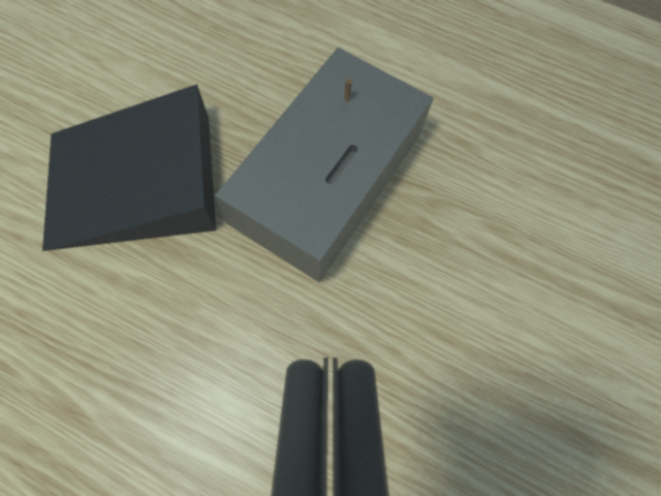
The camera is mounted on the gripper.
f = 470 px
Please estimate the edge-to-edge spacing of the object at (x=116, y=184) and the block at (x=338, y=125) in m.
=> 0.008 meters
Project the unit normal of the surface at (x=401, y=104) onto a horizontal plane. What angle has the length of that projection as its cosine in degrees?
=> 90°
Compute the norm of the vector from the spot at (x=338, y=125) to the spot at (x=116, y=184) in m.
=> 0.166 meters
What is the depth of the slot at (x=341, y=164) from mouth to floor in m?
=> 0.009 meters
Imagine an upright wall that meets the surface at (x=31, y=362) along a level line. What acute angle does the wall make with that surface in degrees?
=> 90°
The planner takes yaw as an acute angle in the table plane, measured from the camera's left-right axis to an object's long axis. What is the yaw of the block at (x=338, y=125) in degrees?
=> 57°
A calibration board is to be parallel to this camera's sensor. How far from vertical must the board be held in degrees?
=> 69°
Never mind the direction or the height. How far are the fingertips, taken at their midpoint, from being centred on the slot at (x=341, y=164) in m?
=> 0.155 meters
